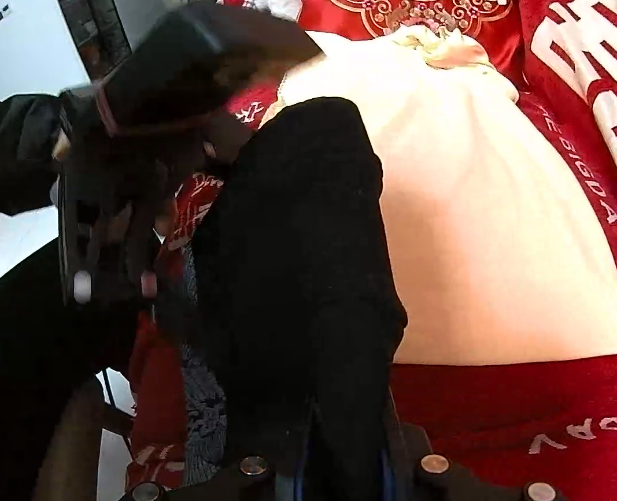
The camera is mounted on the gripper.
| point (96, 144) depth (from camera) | 4.9 inches. |
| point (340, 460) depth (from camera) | 3.4 inches. |
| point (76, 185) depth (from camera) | 4.7 inches. |
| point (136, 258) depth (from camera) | 5.3 inches. |
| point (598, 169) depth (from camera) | 13.0 inches. |
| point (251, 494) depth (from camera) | 2.6 inches. |
